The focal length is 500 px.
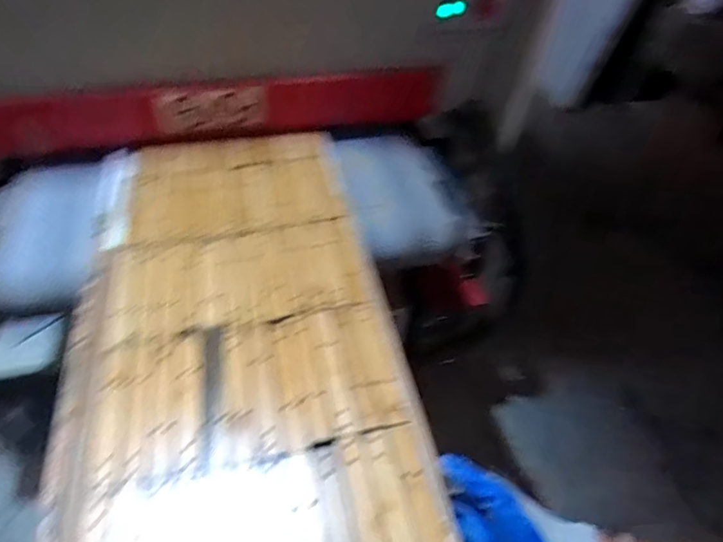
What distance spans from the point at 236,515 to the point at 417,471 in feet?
0.633

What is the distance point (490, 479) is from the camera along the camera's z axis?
0.497 m

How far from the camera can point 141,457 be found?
0.533m

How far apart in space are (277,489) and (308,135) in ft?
2.321

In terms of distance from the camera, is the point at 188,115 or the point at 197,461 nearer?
the point at 197,461

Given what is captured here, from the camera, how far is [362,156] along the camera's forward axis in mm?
981

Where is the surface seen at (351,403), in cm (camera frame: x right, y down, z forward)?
(-1.3, 15.8, 59.3)

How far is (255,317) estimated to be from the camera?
26.78 inches

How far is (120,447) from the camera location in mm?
537

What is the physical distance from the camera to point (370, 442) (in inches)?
22.02

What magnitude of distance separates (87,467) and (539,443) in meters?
1.454

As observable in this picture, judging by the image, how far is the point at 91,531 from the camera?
485 mm

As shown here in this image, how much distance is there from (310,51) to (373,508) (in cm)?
105.1

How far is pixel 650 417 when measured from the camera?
152.4 centimetres

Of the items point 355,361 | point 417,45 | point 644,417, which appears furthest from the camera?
point 644,417

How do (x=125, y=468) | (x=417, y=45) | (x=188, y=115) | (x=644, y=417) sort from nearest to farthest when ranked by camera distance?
(x=125, y=468) < (x=188, y=115) < (x=417, y=45) < (x=644, y=417)

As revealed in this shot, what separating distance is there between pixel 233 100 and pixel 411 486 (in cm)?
76.4

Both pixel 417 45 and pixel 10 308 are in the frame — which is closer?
pixel 10 308

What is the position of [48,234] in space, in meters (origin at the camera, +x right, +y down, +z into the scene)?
(-0.534, -0.062, 0.832)

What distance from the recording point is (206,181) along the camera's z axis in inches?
35.92

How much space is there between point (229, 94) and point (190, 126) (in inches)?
3.85

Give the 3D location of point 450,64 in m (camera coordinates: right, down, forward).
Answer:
(0.190, -0.444, 1.085)

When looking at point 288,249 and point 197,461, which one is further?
point 288,249
